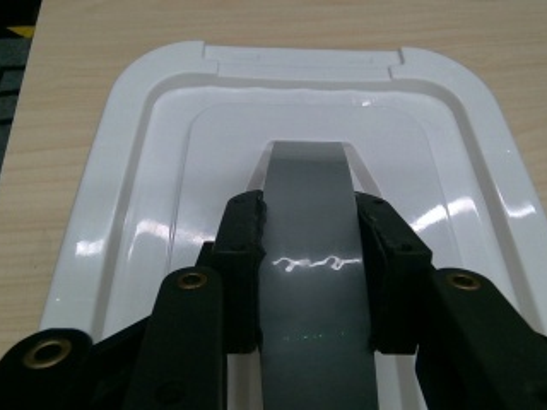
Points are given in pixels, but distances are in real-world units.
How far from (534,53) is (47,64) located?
13.40 inches

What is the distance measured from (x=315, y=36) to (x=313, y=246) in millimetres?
217

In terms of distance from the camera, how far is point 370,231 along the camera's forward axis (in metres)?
0.09

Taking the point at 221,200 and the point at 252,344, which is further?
the point at 221,200

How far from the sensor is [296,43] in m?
0.26

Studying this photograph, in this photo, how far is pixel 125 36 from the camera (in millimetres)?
259

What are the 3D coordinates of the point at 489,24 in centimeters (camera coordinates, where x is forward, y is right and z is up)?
(27.7, 16.3, 13.6)

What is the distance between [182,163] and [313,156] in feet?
0.28

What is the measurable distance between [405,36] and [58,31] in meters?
0.25

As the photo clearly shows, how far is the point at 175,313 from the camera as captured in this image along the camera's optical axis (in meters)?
0.06

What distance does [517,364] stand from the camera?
0.173 ft

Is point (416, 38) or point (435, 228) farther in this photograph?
point (416, 38)

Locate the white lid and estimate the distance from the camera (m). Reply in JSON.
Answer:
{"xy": [168, 197], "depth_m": 0.189}

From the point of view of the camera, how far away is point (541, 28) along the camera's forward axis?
27.7cm

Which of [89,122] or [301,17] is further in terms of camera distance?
[301,17]

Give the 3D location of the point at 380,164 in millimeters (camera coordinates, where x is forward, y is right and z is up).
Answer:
(202, 58, 22)

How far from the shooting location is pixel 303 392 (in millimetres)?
78

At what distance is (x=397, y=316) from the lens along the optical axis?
0.267ft
